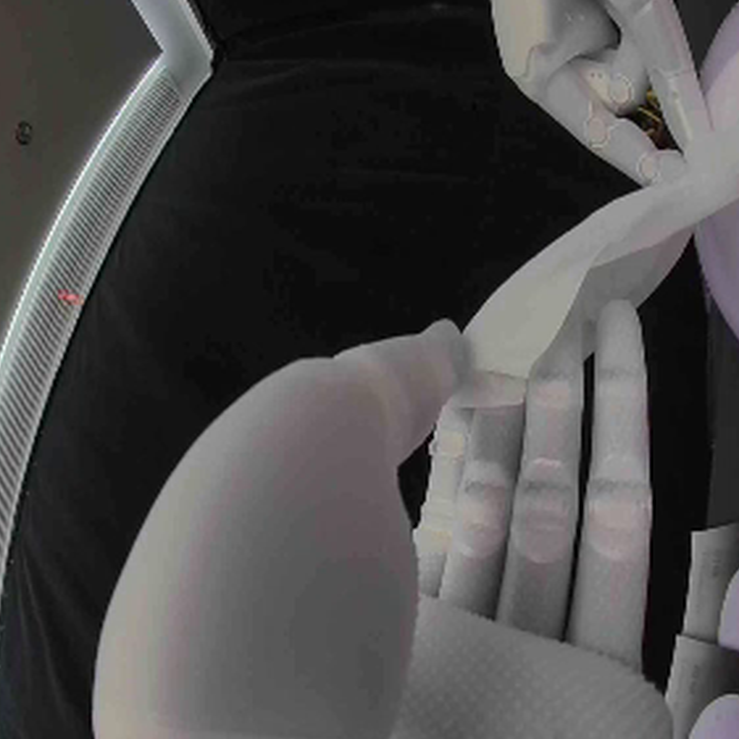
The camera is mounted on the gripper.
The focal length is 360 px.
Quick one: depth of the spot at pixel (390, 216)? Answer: 82.3 centimeters
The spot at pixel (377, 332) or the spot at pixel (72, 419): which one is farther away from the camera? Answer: The spot at pixel (72, 419)
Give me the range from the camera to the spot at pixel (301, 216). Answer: 90.3 centimeters
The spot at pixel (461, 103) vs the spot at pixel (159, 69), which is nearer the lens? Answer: The spot at pixel (461, 103)
